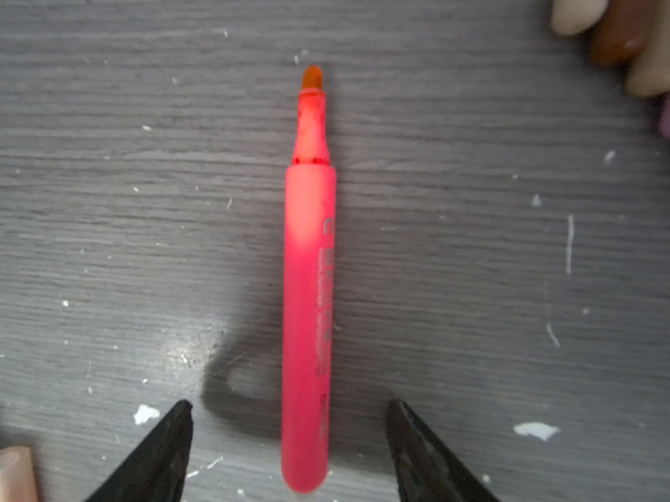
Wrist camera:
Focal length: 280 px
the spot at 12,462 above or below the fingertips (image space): Below.
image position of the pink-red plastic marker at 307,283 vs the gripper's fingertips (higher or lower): Higher.
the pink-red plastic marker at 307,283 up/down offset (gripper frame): 4.6 centimeters up.
